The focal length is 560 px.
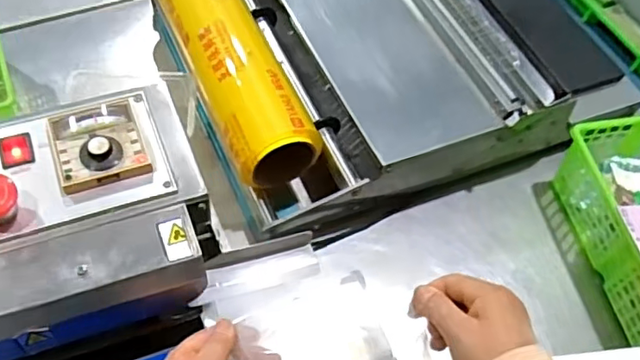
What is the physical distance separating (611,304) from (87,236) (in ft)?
2.010

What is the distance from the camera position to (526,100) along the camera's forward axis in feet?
2.435

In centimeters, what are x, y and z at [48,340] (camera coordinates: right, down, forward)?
(-20.9, 12.3, 40.5)

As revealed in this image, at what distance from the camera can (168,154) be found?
457 millimetres

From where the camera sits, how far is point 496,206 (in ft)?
2.581

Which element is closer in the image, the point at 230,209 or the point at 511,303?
the point at 511,303

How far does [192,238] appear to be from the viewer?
426mm

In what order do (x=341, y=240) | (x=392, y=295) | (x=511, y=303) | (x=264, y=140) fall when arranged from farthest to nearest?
(x=341, y=240)
(x=264, y=140)
(x=392, y=295)
(x=511, y=303)

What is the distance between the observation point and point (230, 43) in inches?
27.82

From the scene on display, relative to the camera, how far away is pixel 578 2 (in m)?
2.006

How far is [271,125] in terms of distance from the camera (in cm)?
64.8

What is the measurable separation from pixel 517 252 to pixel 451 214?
0.094 m

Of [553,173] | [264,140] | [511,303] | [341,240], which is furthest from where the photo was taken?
[553,173]

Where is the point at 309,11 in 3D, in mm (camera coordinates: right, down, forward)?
(-19, -227, 804)

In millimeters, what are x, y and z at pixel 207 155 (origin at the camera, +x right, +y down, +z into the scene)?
(-156, -32, 764)

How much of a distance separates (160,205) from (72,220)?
2.73 inches

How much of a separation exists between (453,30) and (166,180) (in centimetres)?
49.5

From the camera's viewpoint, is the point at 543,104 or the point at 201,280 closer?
the point at 201,280

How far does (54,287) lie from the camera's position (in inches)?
15.19

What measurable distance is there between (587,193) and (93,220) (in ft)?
1.941

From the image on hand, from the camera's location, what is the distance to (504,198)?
31.19 inches

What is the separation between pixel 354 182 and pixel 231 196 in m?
0.168

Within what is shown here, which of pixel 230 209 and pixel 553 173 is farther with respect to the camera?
pixel 553 173
